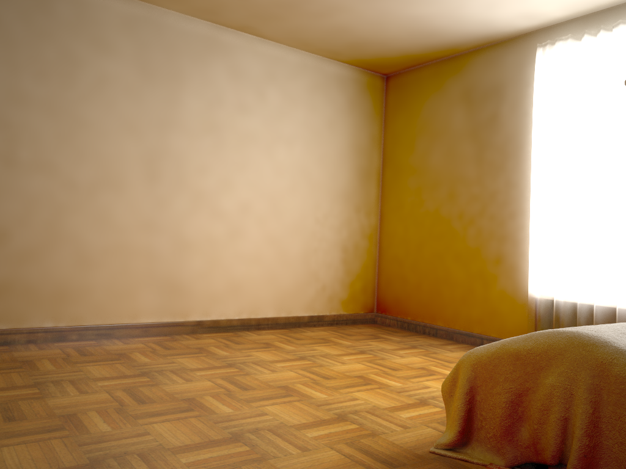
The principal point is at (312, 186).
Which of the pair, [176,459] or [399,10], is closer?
[176,459]

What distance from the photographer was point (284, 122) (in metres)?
4.75

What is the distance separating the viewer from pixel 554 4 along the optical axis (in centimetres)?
373

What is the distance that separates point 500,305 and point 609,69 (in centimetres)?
187

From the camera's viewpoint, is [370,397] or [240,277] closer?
[370,397]

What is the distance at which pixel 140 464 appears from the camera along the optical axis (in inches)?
69.5

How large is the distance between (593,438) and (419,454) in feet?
2.03

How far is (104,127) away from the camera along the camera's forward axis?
3841 millimetres

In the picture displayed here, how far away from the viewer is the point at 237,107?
4479 mm

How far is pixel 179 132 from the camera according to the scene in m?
4.17

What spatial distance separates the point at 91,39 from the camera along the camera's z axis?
3817mm

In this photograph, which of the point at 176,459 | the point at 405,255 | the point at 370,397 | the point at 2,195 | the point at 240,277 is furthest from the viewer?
the point at 405,255

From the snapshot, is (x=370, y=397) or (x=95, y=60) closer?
(x=370, y=397)

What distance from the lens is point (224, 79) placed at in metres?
4.42

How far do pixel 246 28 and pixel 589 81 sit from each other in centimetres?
262

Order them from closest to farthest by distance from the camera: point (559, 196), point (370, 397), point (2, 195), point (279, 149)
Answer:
point (370, 397)
point (2, 195)
point (559, 196)
point (279, 149)

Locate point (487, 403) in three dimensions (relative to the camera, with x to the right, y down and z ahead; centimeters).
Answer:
(64, 80, 198)

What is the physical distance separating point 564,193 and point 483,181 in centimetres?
76

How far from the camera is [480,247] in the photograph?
4.37 m

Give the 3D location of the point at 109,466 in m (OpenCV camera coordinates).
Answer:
(-0.65, 0.90, 1.74)

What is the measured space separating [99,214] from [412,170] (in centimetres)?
277

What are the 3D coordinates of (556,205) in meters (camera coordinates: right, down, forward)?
(1.72, 0.14, 3.83)

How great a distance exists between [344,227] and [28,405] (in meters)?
3.23
